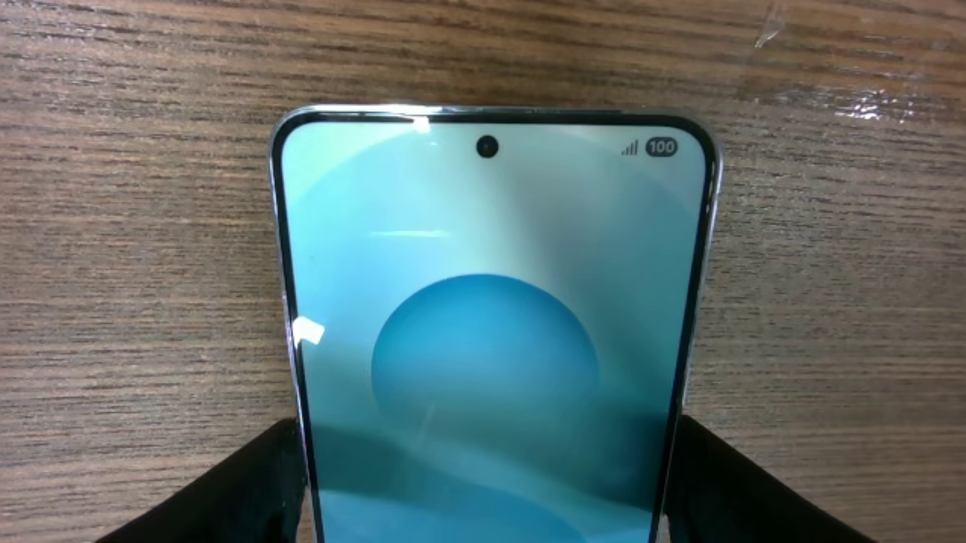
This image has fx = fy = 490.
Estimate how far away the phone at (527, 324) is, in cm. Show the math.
True size ≈ 6.8 cm
Opposite edges: (287, 324), (693, 324)
Apparent size = 693 − 287 = 406 px
Depth = focal length × true size ÷ apparent size = 490 × 6.8 ÷ 406 = 8.2 cm
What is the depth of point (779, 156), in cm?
10.0
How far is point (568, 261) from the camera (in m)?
0.078
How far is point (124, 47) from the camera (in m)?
0.076
